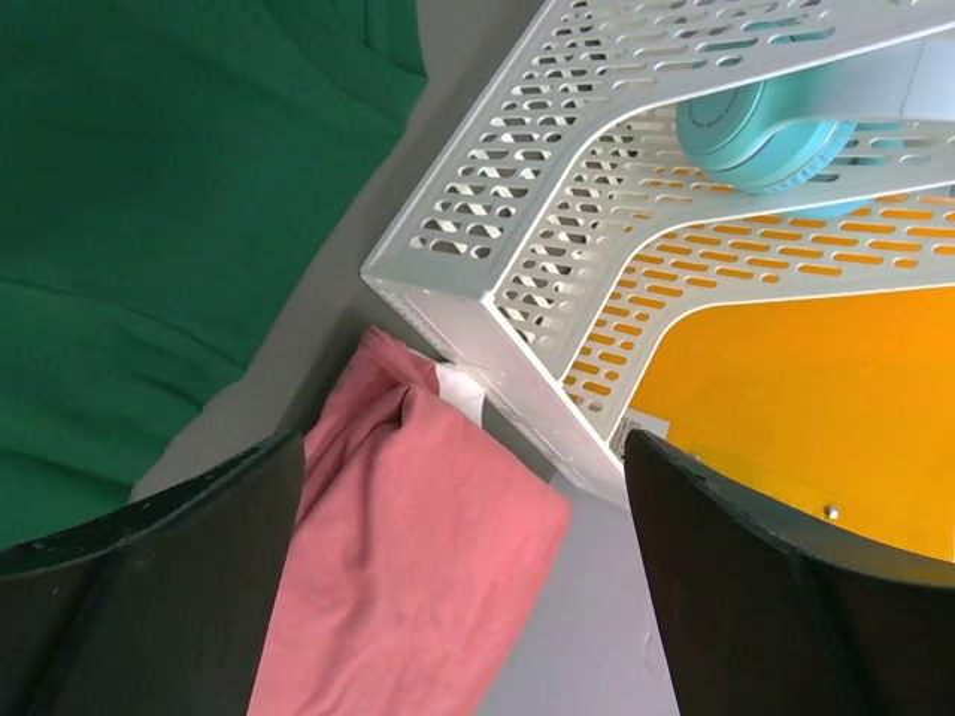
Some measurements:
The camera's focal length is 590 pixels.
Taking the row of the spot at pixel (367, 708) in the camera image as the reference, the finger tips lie above it.
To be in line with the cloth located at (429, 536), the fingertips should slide 2.2 centimetres left.
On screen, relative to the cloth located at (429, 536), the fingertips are higher.
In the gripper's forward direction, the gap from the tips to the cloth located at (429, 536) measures 5.2 centimetres.
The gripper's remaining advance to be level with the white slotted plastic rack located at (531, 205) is 14.8 centimetres.
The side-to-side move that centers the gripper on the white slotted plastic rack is 2.9 centimetres right.
